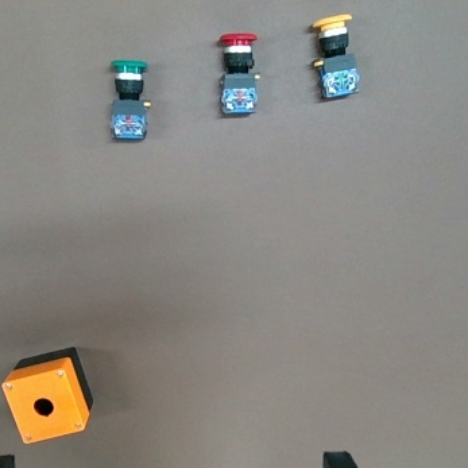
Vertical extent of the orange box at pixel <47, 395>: 65 millimeters.
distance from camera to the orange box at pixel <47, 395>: 568 millimeters.
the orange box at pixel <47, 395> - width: 88 millimeters.
